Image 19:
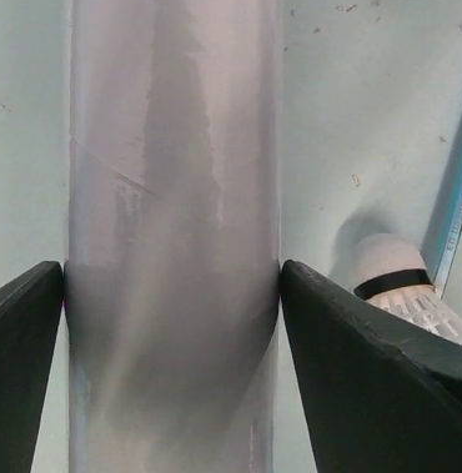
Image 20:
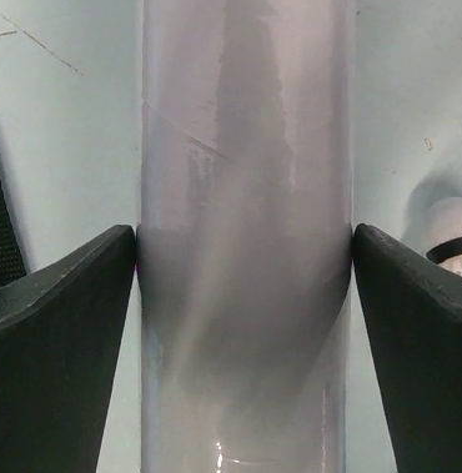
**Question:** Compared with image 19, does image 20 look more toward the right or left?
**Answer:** left

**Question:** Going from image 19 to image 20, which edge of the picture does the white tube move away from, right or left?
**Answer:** left

